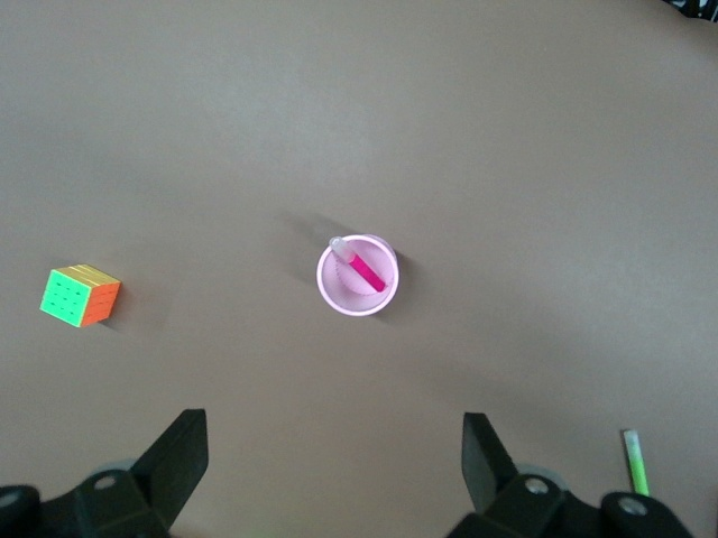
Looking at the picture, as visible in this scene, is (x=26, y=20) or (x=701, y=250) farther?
(x=26, y=20)

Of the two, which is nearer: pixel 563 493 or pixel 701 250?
pixel 563 493

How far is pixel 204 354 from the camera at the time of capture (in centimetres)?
61.6

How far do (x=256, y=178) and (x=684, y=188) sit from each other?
1.738 ft

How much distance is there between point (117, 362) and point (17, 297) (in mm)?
177

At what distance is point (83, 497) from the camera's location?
0.328 feet

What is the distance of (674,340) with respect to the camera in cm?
54.2

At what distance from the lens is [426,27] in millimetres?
523

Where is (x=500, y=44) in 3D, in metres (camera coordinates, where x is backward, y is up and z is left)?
(-0.516, 0.275, -0.166)

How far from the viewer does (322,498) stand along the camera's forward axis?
0.63m

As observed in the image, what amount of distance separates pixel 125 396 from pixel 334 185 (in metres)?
0.44

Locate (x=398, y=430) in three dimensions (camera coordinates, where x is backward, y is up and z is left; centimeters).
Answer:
(-60.0, -21.8, -5.1)

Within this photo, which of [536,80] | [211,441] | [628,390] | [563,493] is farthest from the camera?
[211,441]

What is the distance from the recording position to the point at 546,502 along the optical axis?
0.10 m

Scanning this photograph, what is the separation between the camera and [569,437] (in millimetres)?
577

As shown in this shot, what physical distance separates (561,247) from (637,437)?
0.894ft

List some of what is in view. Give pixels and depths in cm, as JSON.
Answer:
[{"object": "pink cup", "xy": [336, 297], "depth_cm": 50.9}, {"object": "coloured puzzle cube", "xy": [80, 295], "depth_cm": 56.0}]

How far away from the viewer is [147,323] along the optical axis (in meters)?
0.62
